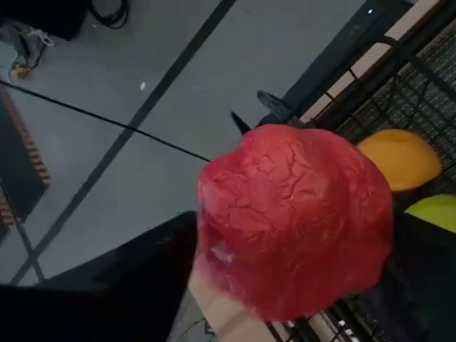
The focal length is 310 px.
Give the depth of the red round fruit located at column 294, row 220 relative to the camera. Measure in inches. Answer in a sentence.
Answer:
Along the camera's viewing axis, the red round fruit located at column 294, row 220 is 3.7 in out.
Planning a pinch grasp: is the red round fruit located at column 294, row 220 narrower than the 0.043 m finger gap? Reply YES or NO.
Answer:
NO
